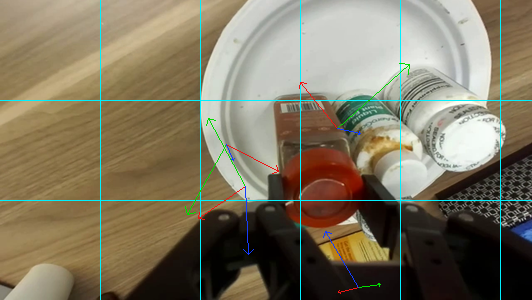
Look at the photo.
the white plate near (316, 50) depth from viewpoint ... 22.5 centimetres
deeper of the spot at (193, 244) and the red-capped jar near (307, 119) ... the red-capped jar near (307, 119)
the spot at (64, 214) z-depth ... 29.2 centimetres
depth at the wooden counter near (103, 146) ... 25.8 centimetres
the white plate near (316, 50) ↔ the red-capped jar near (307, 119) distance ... 6.4 centimetres
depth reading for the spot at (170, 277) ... 8.7 centimetres
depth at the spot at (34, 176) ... 26.9 centimetres
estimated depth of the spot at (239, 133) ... 25.1 centimetres
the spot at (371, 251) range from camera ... 29.9 centimetres
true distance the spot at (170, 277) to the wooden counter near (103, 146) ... 20.8 centimetres
